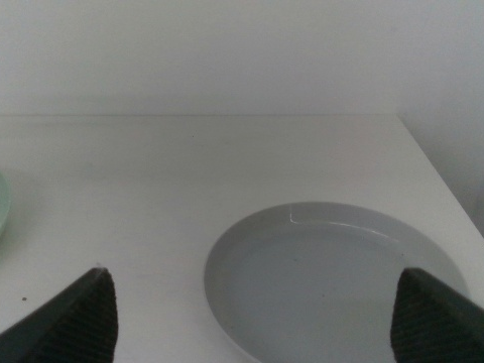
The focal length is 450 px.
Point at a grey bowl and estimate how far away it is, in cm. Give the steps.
Location: (342, 277)
Edges: (204, 282), (465, 282)
Span in the image = 465 - 204 = 261 px
Physical span ≈ 18.8 cm
Distance = focal length × physical span / span in the image = 450 × 18.8 / 261 = 32.4 cm
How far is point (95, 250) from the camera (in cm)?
38.2
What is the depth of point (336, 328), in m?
0.309
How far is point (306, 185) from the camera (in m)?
0.474
